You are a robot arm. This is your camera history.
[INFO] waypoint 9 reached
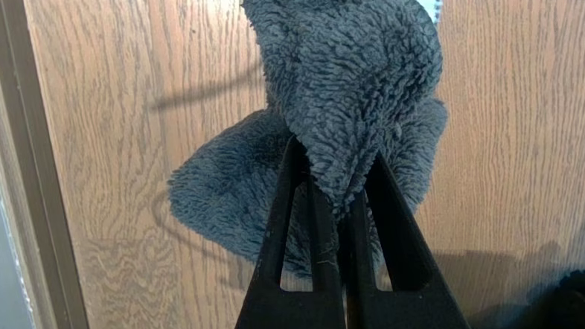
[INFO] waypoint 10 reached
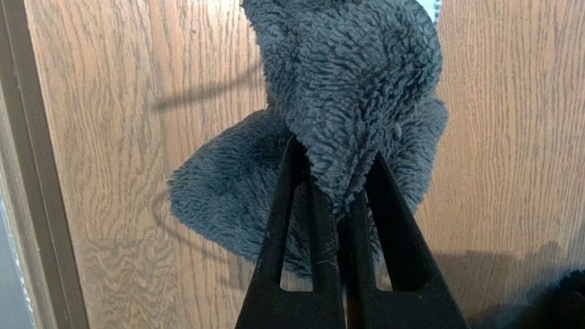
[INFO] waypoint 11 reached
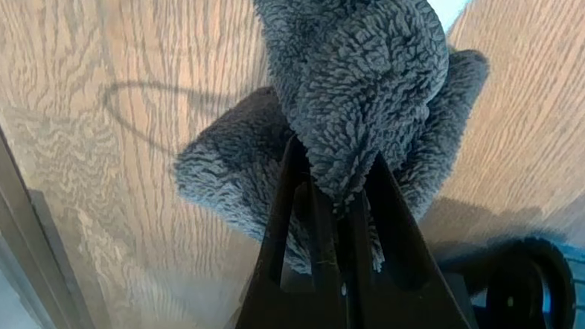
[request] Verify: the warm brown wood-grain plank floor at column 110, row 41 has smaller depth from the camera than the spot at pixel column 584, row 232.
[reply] yes
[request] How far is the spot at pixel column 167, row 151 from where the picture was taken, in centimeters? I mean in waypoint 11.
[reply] 48.2 centimetres
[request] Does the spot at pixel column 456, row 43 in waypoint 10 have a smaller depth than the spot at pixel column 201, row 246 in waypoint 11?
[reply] yes
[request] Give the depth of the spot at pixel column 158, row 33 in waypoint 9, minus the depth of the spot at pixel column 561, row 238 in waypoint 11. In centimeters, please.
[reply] -7.2 centimetres
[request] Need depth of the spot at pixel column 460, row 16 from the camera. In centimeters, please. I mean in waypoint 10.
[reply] 44.3 centimetres
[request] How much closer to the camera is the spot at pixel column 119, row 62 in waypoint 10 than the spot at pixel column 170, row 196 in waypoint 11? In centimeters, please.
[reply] 8.0 centimetres
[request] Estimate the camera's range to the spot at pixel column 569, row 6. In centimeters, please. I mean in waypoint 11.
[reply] 31.7 centimetres
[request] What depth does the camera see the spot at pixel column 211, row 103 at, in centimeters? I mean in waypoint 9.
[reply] 48.1 centimetres
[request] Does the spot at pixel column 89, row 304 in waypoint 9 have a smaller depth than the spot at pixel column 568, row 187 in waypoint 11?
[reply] no
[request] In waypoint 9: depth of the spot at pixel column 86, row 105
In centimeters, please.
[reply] 48.2 centimetres
